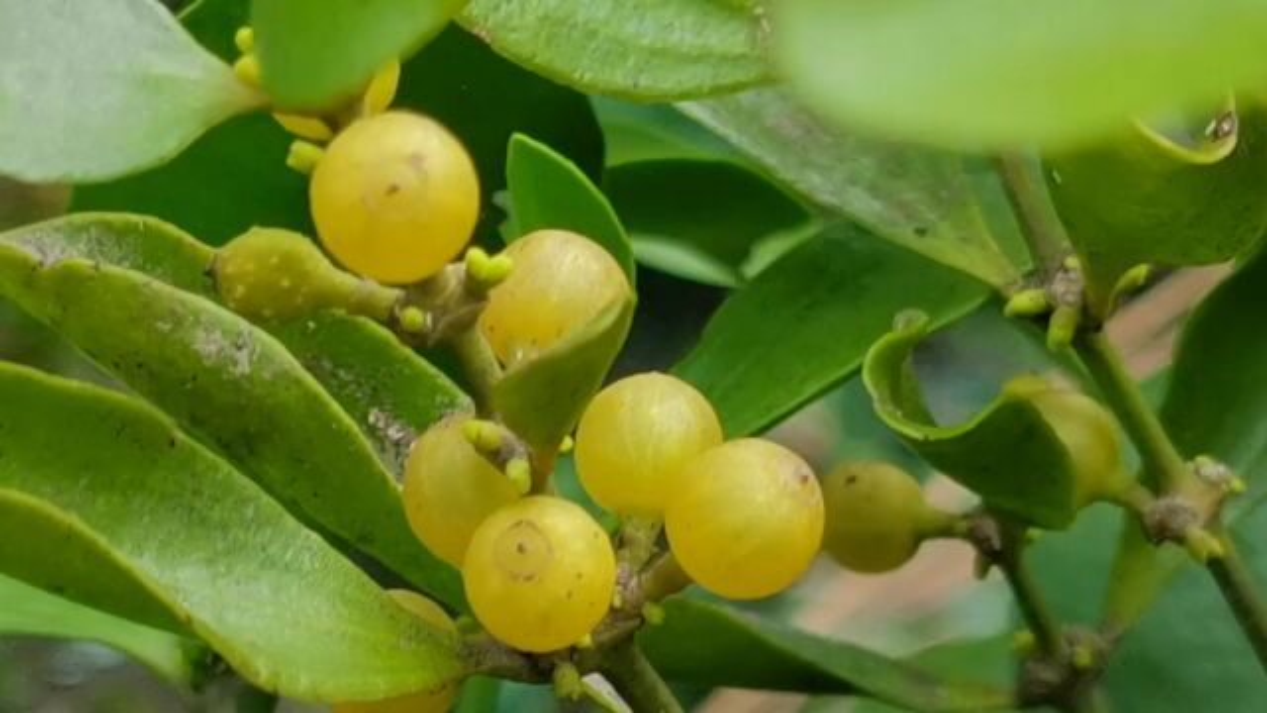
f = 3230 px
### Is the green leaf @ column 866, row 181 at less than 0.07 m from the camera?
no

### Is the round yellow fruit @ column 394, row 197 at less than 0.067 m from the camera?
no

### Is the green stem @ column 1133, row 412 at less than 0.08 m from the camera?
no

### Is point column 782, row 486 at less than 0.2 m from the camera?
yes

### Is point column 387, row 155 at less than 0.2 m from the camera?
yes

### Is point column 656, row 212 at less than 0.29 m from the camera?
yes

